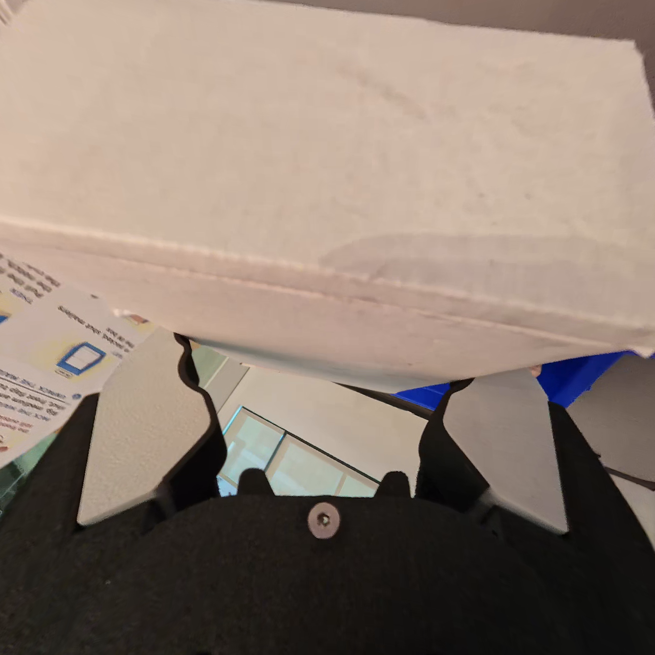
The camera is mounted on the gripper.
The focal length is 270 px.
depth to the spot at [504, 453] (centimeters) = 7
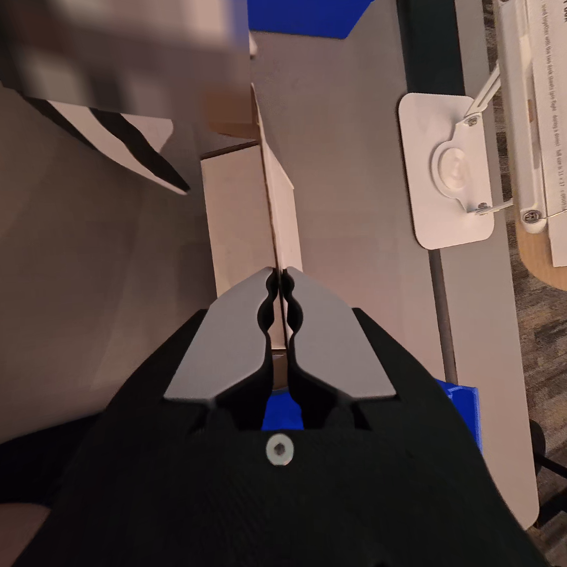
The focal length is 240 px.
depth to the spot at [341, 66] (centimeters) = 31
